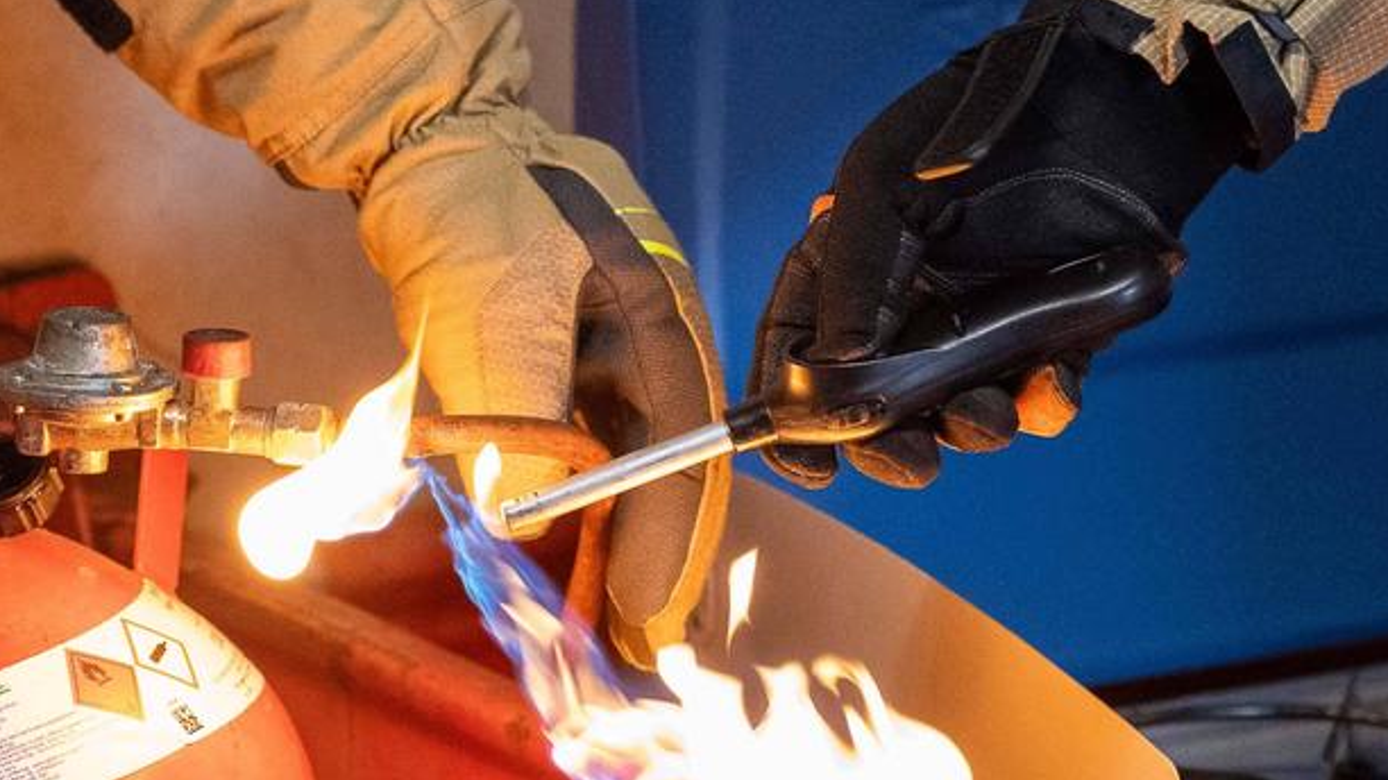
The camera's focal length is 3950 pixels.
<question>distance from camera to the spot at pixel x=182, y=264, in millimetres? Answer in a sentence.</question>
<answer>The camera sees the spot at pixel x=182, y=264 at a depth of 1776 millimetres.</answer>
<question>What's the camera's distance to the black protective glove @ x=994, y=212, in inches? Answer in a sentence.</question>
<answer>The z-distance from the camera to the black protective glove @ x=994, y=212 is 49.5 inches.</answer>
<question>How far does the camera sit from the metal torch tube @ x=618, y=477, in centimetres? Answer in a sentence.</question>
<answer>The metal torch tube @ x=618, y=477 lies at roughly 122.7 centimetres from the camera.</answer>
